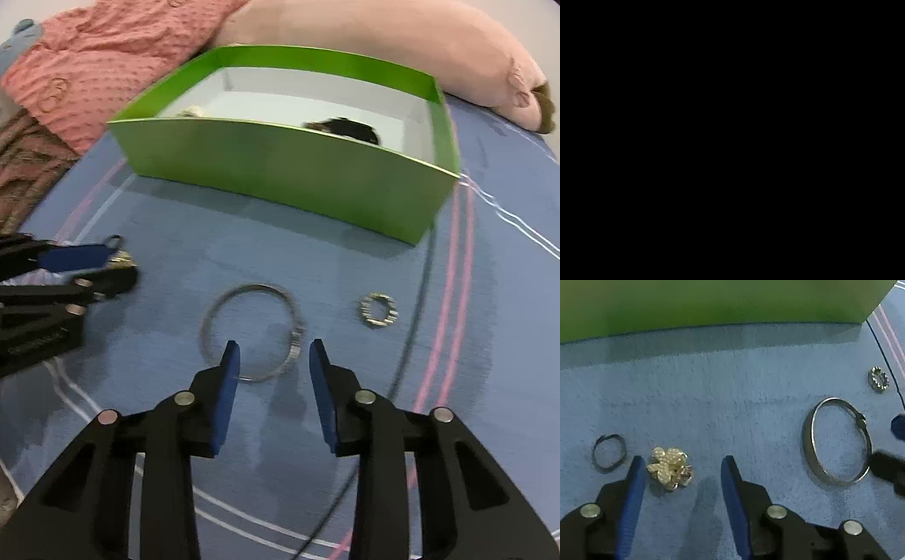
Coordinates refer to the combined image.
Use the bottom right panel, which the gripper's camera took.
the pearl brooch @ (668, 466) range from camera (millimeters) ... 128
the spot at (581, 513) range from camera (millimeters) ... 69
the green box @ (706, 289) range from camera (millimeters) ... 139
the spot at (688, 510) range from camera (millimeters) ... 133
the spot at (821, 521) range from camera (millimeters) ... 148
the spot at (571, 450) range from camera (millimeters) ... 125
